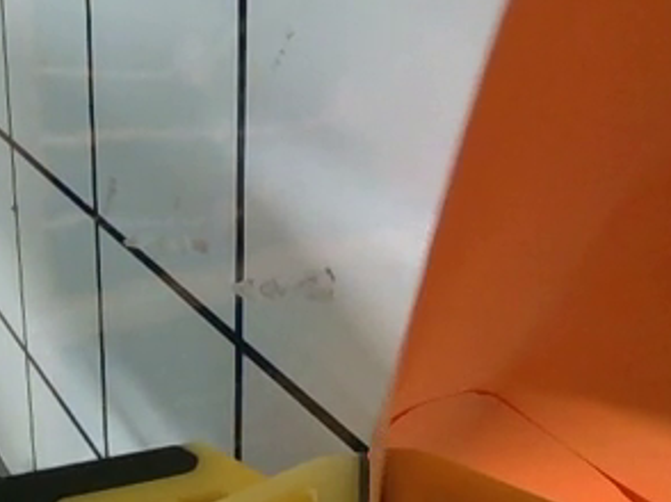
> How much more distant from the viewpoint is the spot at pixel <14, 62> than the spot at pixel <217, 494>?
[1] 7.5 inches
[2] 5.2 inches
1
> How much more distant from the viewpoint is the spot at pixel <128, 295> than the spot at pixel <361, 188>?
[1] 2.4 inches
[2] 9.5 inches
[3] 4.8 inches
3
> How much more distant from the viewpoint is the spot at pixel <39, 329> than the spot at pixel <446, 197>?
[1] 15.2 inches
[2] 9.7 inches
2
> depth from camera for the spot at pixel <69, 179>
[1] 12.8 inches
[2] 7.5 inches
1
